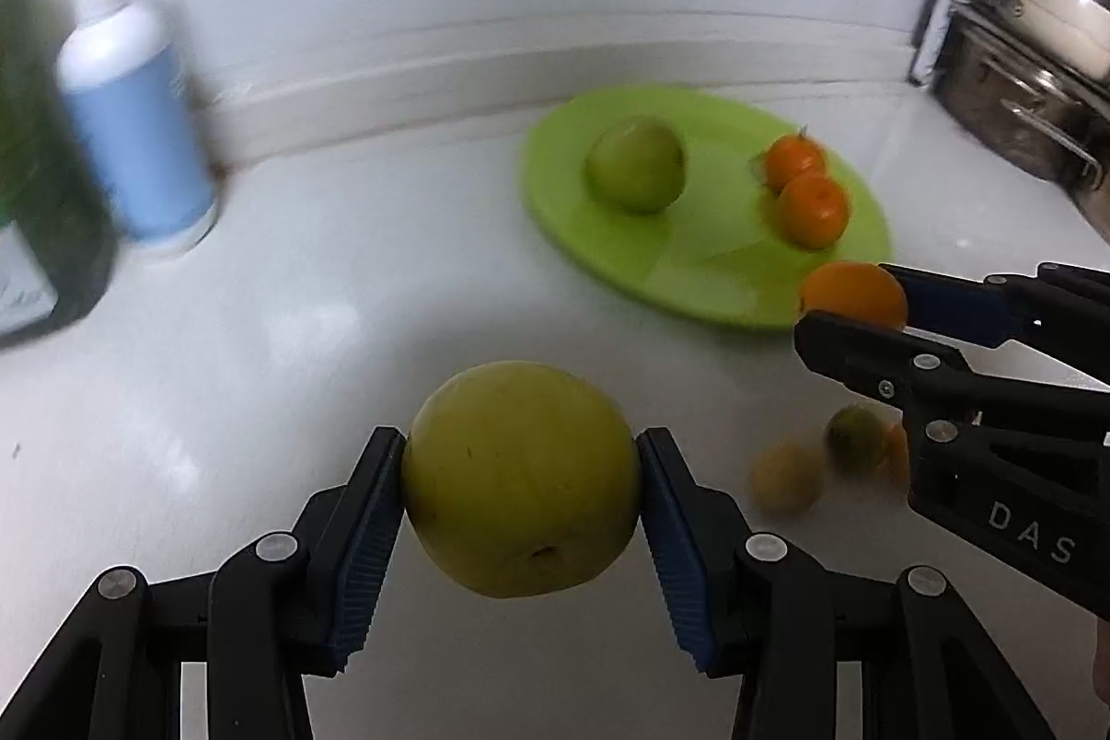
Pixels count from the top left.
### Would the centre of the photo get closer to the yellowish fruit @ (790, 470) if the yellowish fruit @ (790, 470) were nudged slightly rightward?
no

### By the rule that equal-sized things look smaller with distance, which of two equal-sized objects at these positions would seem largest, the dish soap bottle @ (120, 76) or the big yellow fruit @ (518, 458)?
the big yellow fruit

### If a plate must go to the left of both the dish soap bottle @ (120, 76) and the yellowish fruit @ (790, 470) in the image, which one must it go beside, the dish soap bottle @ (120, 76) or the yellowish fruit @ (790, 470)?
the dish soap bottle

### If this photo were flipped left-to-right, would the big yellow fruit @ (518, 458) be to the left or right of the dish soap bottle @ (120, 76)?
left

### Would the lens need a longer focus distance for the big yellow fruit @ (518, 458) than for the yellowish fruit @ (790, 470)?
no

